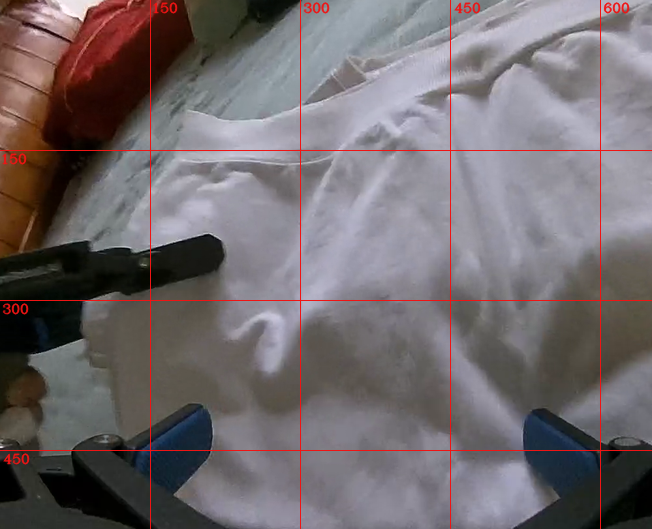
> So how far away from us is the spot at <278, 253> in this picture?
24.8 centimetres
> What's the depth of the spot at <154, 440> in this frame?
10.1 centimetres
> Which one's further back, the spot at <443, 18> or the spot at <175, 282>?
the spot at <443, 18>
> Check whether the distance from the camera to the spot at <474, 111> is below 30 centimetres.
yes
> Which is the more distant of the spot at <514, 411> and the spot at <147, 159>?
the spot at <147, 159>
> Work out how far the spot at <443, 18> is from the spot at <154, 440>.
28.7 centimetres
